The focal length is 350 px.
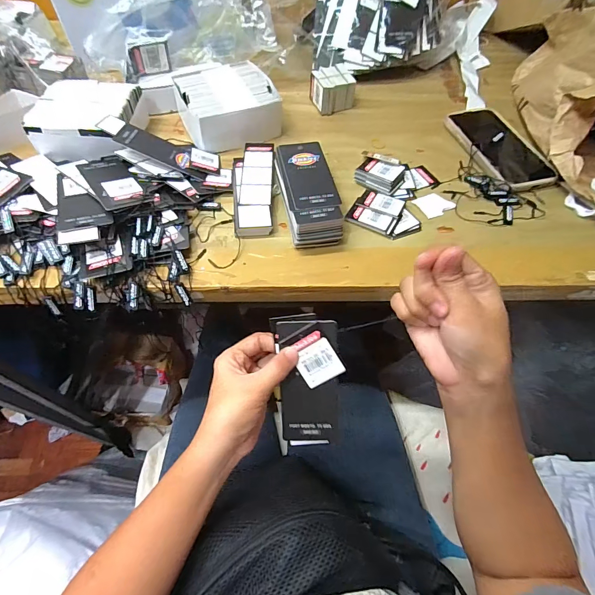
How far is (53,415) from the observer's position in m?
0.684

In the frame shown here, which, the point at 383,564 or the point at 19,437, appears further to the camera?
the point at 19,437

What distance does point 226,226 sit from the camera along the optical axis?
39.2 centimetres

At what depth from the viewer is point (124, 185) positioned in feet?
1.216

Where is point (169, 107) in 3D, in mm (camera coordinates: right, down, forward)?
(-188, -276, 498)

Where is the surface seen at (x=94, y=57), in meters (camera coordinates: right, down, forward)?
(-0.306, -0.360, 0.508)

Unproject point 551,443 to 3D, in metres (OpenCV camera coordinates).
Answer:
(0.535, 0.311, 0.772)

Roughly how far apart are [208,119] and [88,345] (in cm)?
65.7

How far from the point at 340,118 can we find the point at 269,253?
0.915 feet

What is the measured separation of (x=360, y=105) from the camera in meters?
0.539

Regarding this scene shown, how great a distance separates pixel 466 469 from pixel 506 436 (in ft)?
0.146

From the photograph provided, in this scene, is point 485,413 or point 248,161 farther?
point 248,161

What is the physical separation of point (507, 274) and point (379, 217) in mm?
148

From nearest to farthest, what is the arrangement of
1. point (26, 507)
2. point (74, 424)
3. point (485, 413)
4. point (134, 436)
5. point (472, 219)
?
point (485, 413) < point (472, 219) < point (26, 507) < point (74, 424) < point (134, 436)

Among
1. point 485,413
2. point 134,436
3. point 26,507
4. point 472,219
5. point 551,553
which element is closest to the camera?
point 485,413

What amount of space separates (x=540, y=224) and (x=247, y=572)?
1.522 feet

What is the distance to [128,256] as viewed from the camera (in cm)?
33.5

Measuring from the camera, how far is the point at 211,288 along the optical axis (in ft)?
1.142

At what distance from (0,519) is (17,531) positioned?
68 mm

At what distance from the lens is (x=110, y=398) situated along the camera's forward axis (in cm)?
101.9

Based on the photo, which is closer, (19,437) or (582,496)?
(582,496)

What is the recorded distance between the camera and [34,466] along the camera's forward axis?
100.1 centimetres

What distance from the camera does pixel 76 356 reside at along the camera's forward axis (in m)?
0.792
